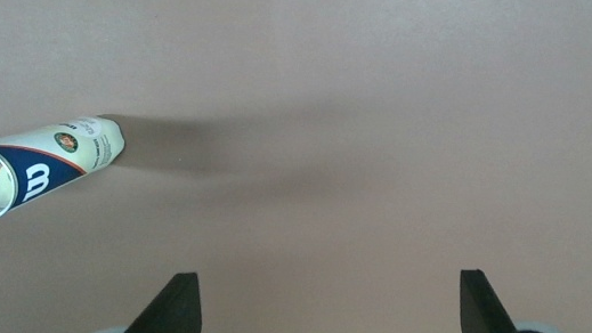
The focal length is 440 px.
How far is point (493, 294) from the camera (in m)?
0.128
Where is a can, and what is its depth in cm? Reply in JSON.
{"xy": [39, 161], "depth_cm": 45.9}
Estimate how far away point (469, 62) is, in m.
0.599
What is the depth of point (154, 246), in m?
0.652
